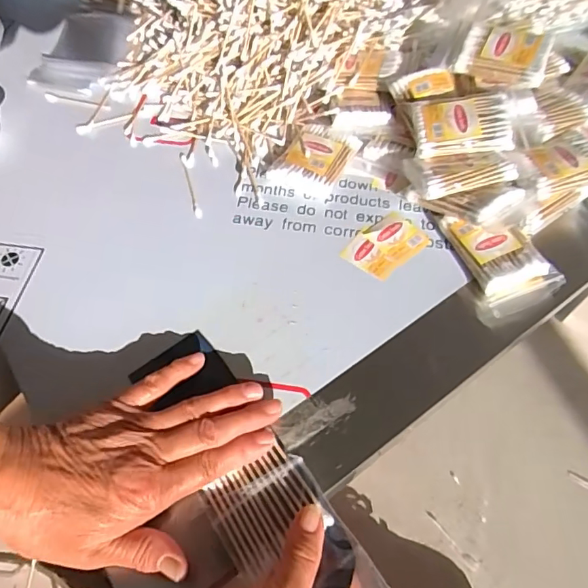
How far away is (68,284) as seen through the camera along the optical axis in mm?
510

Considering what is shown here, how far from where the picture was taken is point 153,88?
0.498 m

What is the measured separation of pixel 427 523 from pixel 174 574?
55.7 cm

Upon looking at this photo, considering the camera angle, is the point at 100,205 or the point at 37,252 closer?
the point at 37,252

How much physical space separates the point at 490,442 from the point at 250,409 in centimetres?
58.5

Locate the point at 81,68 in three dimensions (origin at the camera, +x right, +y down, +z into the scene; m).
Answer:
(-0.219, -0.233, 0.504)

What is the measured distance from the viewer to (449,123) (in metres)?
0.405

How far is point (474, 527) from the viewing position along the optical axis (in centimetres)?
71.6

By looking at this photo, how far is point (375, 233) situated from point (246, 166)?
0.442 feet

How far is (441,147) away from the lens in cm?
40.3

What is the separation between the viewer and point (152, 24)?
1.720 ft

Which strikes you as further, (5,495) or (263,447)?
(263,447)

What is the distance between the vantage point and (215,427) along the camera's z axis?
0.303 meters

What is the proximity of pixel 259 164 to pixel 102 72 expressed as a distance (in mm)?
208

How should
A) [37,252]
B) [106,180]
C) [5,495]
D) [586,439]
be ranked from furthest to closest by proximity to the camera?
1. [586,439]
2. [106,180]
3. [37,252]
4. [5,495]

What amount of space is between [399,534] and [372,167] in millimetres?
542

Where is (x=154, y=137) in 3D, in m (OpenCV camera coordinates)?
(-0.134, -0.150, 0.469)

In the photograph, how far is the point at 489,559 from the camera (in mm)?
698

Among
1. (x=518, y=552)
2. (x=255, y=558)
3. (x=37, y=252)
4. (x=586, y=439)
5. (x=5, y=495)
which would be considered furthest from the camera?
(x=586, y=439)

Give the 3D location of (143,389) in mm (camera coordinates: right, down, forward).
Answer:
(-98, 62, 317)

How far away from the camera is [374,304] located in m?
0.379

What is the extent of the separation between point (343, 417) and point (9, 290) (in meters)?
0.277

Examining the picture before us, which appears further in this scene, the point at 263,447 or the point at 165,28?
the point at 165,28
